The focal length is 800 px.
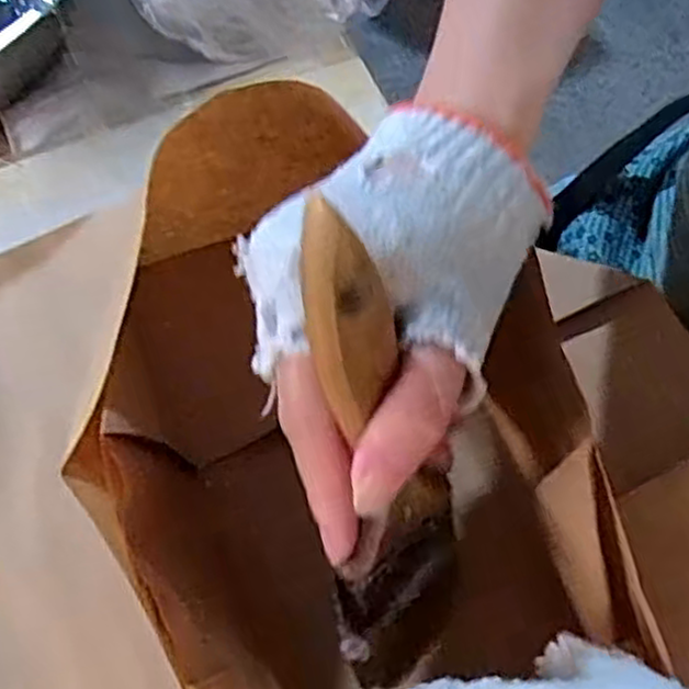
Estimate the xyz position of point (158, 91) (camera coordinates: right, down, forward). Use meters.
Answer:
(-0.096, -0.134, 0.423)

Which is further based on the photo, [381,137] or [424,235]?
[381,137]

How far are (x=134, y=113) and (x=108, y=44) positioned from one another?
0.047m

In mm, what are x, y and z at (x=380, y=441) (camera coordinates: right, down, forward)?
(10, 25, 217)

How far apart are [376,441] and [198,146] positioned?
151mm

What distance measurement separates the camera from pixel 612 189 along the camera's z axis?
0.436 m

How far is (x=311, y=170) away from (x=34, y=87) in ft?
0.586

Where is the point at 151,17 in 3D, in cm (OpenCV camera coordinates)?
(-9.3, -16.1, 39.2)

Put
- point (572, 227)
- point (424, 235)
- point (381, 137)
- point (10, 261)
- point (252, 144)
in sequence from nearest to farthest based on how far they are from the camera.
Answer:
point (424, 235)
point (381, 137)
point (252, 144)
point (10, 261)
point (572, 227)

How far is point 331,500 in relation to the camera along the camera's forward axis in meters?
0.235

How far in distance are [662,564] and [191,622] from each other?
0.172m

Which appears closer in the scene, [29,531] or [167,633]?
[167,633]

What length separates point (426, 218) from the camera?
0.717ft

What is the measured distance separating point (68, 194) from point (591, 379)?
0.876 ft

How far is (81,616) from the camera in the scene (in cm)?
32.5

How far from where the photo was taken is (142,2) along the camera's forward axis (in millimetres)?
389

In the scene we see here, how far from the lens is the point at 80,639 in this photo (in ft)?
1.056

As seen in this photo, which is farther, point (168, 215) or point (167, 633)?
point (168, 215)

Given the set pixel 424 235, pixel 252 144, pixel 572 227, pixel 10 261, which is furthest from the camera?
pixel 572 227

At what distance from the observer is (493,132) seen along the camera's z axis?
0.767 feet

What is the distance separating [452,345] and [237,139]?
143 millimetres

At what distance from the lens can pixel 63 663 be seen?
0.318 metres

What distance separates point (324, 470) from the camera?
23.3cm
